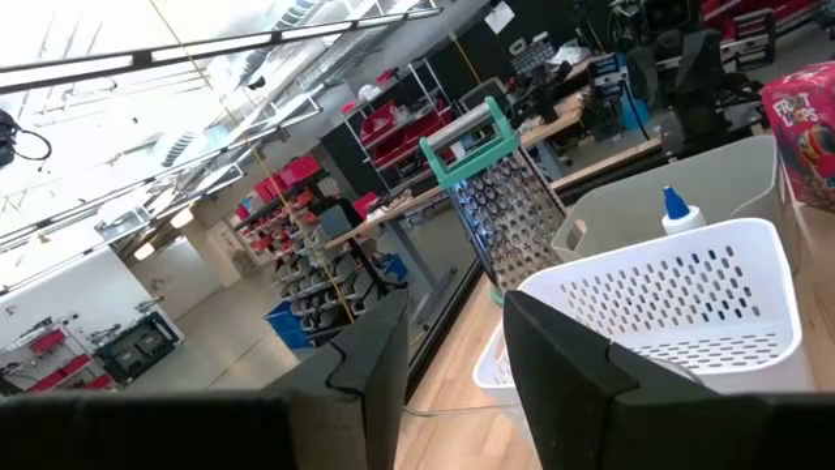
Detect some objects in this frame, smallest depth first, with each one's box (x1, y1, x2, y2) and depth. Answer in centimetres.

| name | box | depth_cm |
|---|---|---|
| white plastic basket | [474, 218, 814, 403] | 31.6 |
| white glue bottle | [661, 187, 706, 235] | 32.2 |
| pink snack bag | [762, 61, 835, 212] | 35.4 |
| wooden desk | [395, 205, 835, 470] | 37.7 |
| gray plastic bin | [552, 136, 798, 272] | 43.0 |
| box grater | [420, 97, 565, 294] | 53.6 |
| wooden desk | [519, 91, 584, 150] | 208.3 |
| red storage bin | [352, 192, 378, 219] | 295.6 |
| red storage bin | [283, 154, 321, 184] | 306.4 |
| blue storage bin | [384, 255, 408, 282] | 364.1 |
| blue storage bin | [279, 330, 313, 350] | 382.8 |
| blue storage bin | [265, 302, 301, 334] | 385.1 |
| red storage bin | [30, 330, 65, 354] | 432.0 |
| red storage bin | [60, 355, 91, 376] | 437.9 |
| red storage bin | [406, 101, 453, 146] | 472.3 |
| red storage bin | [360, 101, 395, 145] | 482.2 |
| red storage bin | [373, 134, 407, 166] | 486.5 |
| metal shelving rack | [342, 59, 453, 192] | 486.8 |

